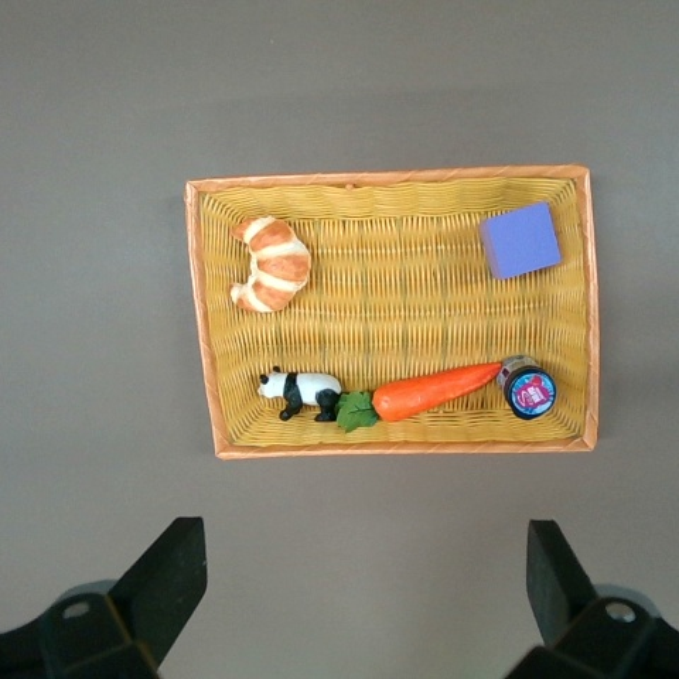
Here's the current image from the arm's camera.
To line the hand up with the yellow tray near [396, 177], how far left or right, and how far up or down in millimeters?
6 right, 192 up
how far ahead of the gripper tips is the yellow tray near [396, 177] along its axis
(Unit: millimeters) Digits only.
385
